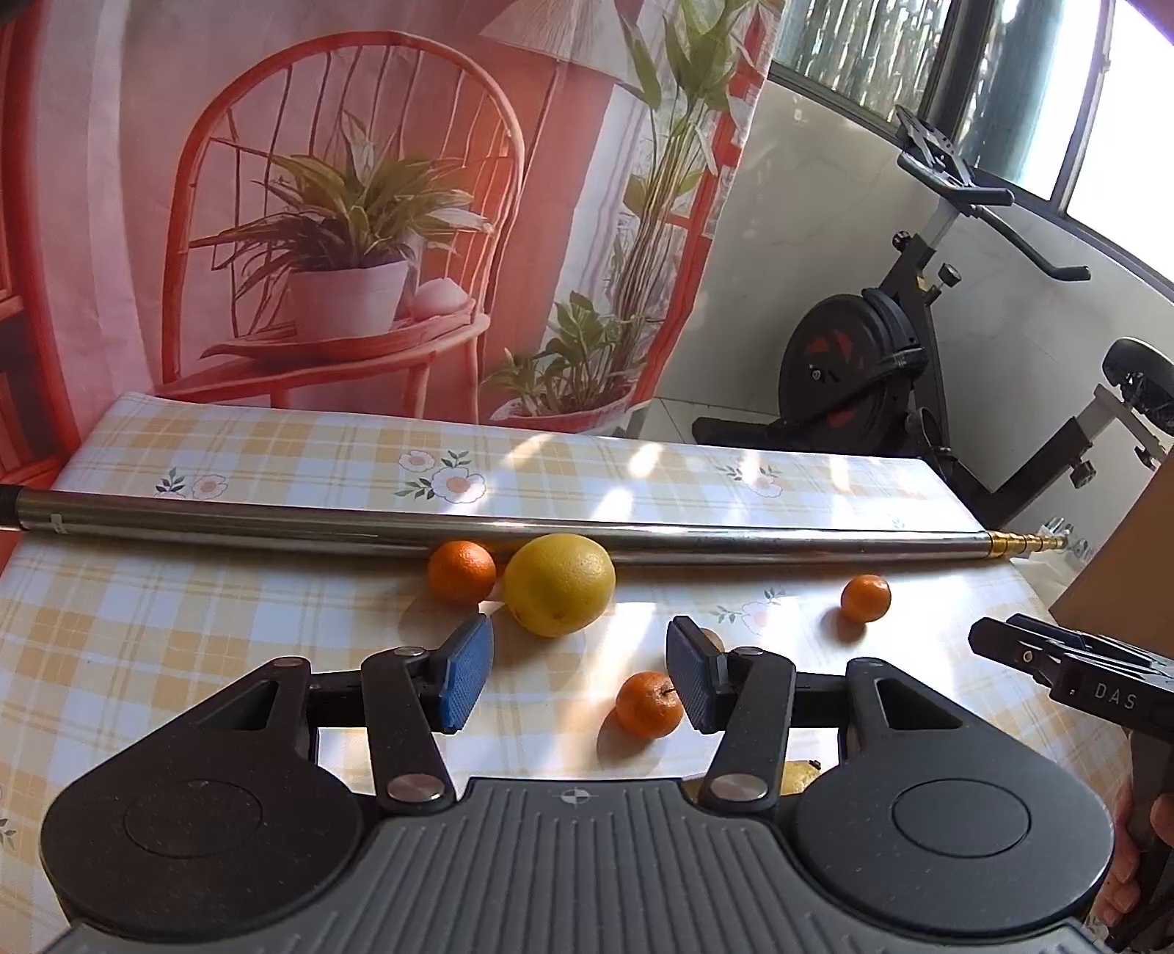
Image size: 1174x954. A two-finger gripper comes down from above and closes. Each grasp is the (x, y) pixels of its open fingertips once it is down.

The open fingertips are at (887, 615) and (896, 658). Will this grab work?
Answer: No

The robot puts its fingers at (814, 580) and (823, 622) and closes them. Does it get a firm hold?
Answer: No

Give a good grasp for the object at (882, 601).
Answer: [[823, 589], [893, 626]]

